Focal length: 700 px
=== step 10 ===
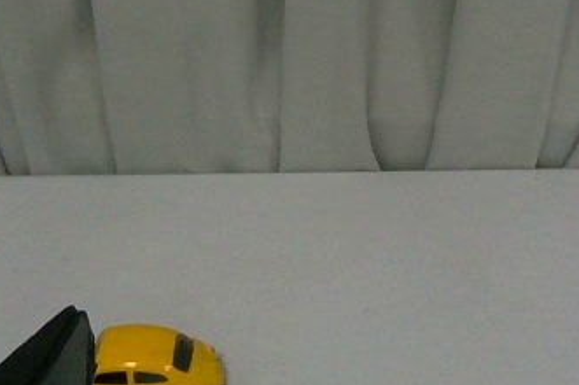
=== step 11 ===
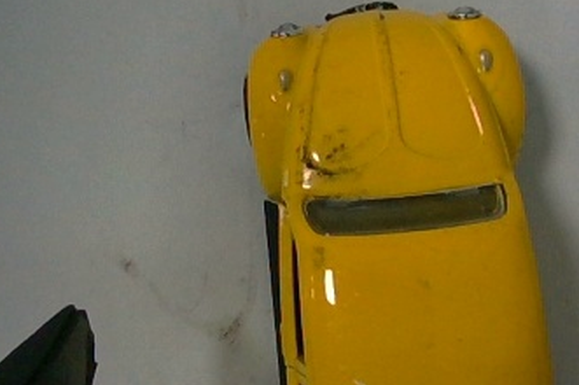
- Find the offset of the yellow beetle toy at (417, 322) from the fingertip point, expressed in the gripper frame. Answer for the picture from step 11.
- 1 cm to the right, 0 cm down and 0 cm forward
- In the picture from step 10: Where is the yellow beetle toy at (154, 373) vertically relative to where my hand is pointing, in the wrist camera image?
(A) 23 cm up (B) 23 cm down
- B
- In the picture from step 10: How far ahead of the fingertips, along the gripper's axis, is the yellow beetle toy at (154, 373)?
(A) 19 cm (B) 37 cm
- A
